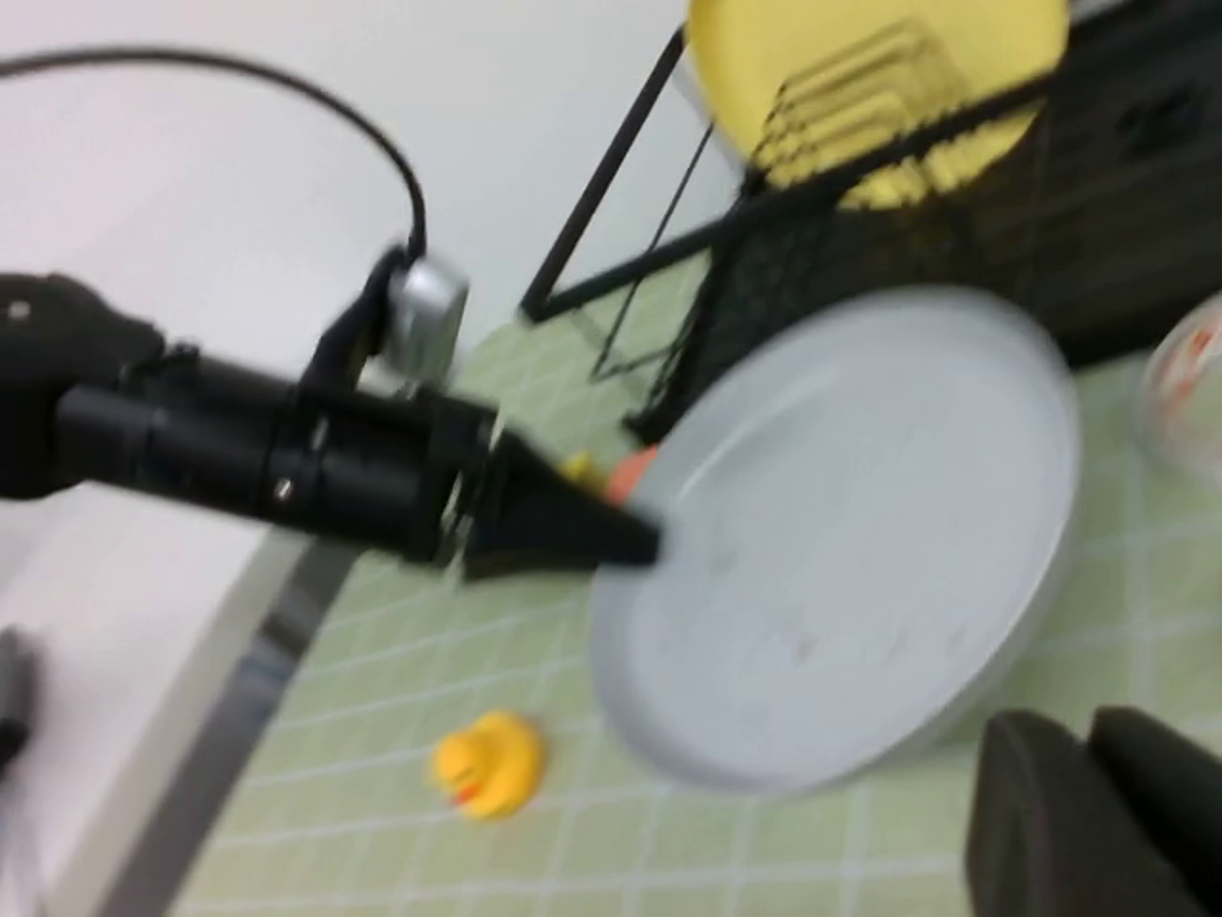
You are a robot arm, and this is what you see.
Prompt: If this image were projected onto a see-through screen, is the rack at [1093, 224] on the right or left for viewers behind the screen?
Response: left

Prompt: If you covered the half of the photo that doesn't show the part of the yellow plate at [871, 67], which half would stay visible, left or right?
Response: right

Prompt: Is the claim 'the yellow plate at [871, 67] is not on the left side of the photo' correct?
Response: yes

